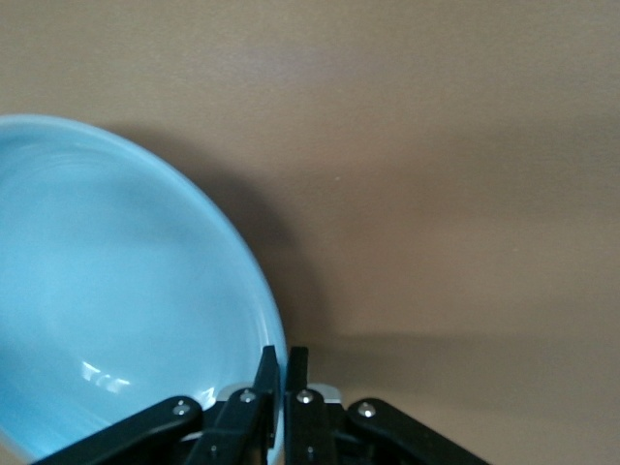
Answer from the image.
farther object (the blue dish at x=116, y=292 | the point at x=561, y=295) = blue dish at x=116, y=292
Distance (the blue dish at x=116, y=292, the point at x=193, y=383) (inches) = 2
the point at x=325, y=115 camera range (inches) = 5
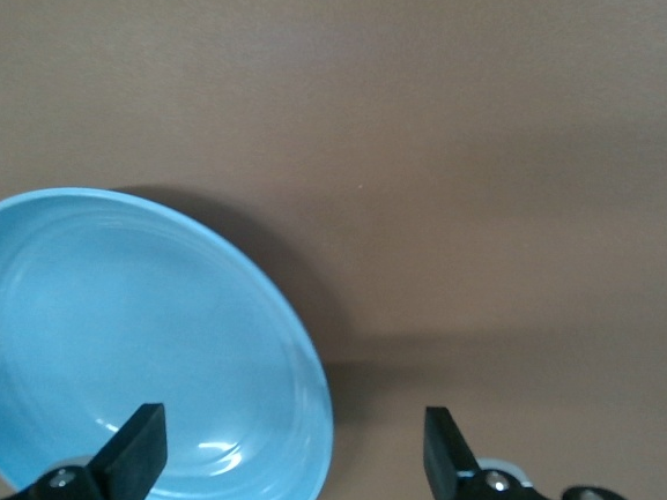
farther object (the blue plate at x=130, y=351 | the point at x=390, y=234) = blue plate at x=130, y=351
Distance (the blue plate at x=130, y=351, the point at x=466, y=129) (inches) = 7
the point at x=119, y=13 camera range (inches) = 7
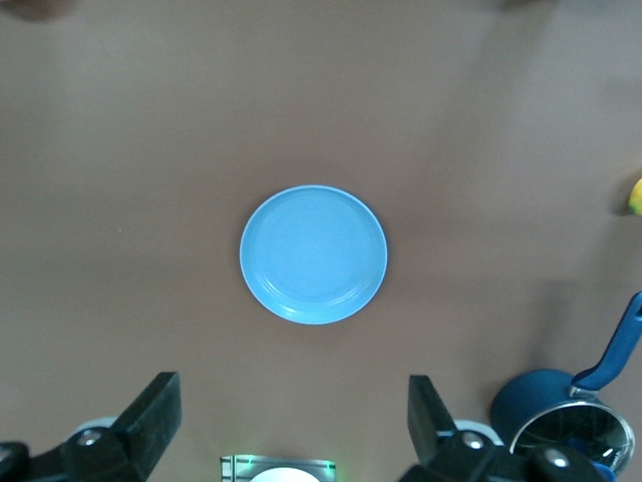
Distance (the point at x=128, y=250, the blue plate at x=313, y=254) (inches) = 10
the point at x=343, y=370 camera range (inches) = 24
